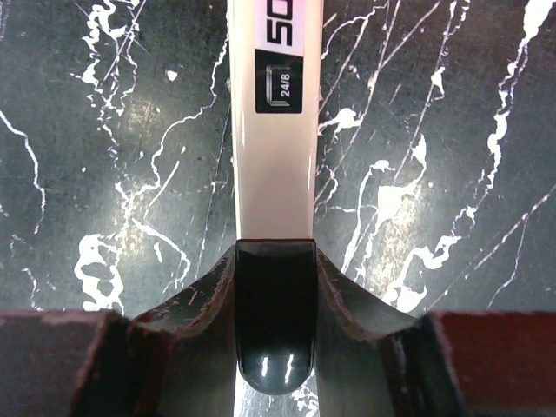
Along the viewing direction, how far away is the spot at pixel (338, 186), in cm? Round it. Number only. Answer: 17
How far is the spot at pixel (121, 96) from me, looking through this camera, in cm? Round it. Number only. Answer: 16
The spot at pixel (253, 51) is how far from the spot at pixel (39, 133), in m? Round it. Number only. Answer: 0.12
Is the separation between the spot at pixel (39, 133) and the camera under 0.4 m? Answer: Yes
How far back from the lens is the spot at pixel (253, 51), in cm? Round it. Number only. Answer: 10
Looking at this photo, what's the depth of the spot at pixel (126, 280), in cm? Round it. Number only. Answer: 19
